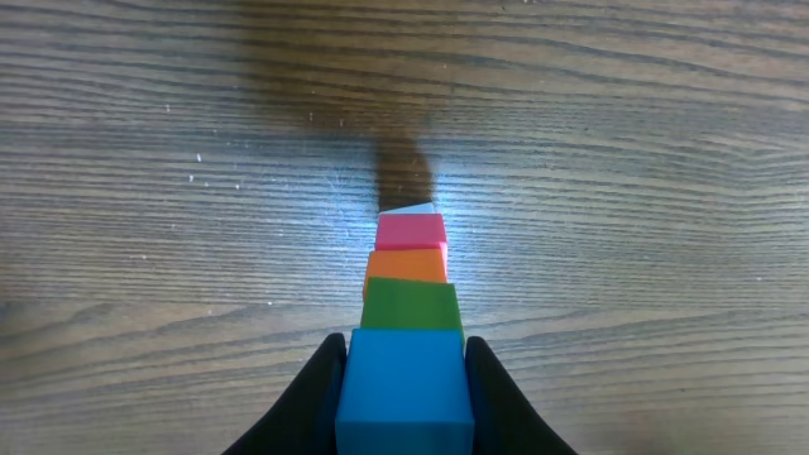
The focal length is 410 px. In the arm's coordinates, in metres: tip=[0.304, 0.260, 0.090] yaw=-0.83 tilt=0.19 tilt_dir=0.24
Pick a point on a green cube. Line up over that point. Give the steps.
Green cube: pixel (408, 303)
Spot straight below the gripper: (406, 354)
Error right in the image: about 0.001 m
Error up in the image: about 0.000 m
Image right, in the arm's axes = (cos(yaw), sin(yaw)) = (cos(-0.83), sin(-0.83)) = (0.675, -0.738)
Image up, in the arm's axes = (-sin(yaw), cos(yaw)) = (0.738, 0.675)
Move = error right * image right + error up * image up = 0.001 * (0.675, -0.738) + 0.000 * (0.738, 0.675) = (0.001, -0.001) m
Target = tip + move = (0.304, 0.260) + (0.001, -0.001) = (0.305, 0.259) m
Distance to move = sqrt(0.001^2 + (-0.001)^2) = 0.001 m
Lined up to begin with (within 0.02 m)? 0.001 < 0.02, so yes
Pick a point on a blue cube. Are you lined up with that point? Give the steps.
Blue cube: pixel (406, 408)
Spot straight below the gripper: (406, 354)
Error right in the image: about -0.001 m
Error up in the image: about 0.002 m
Image right, in the arm's axes = (cos(yaw), sin(yaw)) = (cos(-0.83), sin(-0.83)) = (0.675, -0.738)
Image up, in the arm's axes = (-sin(yaw), cos(yaw)) = (0.738, 0.675)
Move = error right * image right + error up * image up = -0.001 * (0.675, -0.738) + 0.002 * (0.738, 0.675) = (0.001, 0.002) m
Target = tip + move = (0.304, 0.260) + (0.001, 0.002) = (0.305, 0.262) m
Distance to move = sqrt(0.001^2 + 0.002^2) = 0.002 m
Lined up (within 0.02 m)? 0.002 < 0.02, so yes
